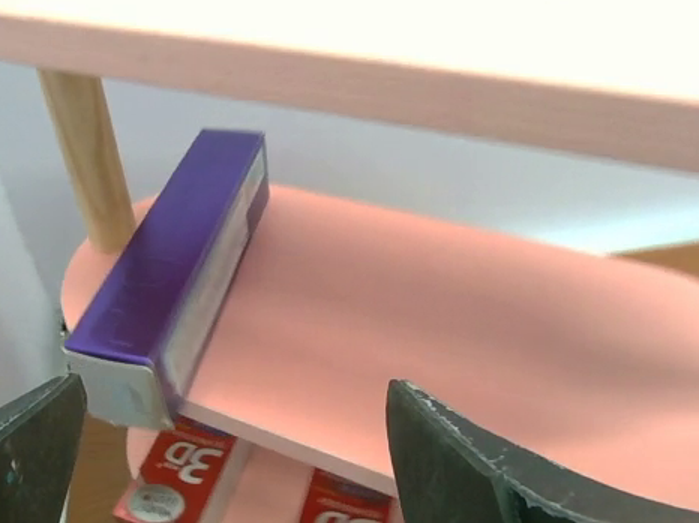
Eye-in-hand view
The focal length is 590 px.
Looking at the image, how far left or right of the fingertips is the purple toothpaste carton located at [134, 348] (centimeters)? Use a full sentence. The side-to-side move that centers the gripper on the purple toothpaste carton located at [134, 348] is 4.4 cm left.
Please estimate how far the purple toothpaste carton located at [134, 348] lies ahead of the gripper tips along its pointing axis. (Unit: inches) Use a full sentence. The purple toothpaste carton located at [134, 348] lies ahead of the gripper tips, along the gripper axis, by 2.4 in.
